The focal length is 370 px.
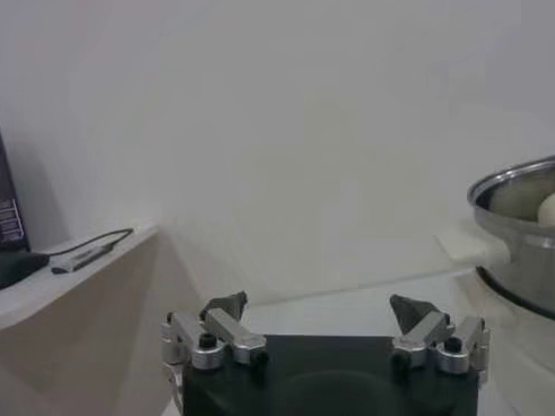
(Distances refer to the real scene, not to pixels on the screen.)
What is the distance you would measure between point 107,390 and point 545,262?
0.940 metres

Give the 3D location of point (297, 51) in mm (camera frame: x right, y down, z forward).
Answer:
(36, -267, 634)

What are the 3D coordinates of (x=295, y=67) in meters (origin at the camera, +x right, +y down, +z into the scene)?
(0.032, -0.242, 0.641)

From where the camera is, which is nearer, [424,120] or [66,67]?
[424,120]

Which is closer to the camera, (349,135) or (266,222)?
(349,135)

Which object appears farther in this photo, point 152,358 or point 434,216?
point 152,358

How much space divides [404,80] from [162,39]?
16.85 inches

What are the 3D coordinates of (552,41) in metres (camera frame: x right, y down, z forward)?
(0.438, -0.266, 0.556)

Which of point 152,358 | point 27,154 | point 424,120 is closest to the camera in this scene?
point 424,120

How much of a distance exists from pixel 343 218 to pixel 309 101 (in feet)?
0.721

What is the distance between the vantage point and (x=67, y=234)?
0.789 metres

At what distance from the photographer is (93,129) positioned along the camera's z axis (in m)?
0.730

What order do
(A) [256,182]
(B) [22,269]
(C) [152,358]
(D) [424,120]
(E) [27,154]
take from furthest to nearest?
1. (C) [152,358]
2. (E) [27,154]
3. (A) [256,182]
4. (D) [424,120]
5. (B) [22,269]

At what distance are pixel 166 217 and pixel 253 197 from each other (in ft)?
0.593

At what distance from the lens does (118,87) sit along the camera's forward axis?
0.703 m

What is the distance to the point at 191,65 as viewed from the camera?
67.1cm

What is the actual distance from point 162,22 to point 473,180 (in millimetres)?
611

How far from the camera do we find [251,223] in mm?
719

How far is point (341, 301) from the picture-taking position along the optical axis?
67.7 cm

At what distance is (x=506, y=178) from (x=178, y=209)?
1.851 ft

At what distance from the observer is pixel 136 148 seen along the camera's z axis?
72.4cm

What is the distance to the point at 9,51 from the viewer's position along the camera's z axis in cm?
72.3

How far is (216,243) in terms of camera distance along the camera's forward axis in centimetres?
74.0
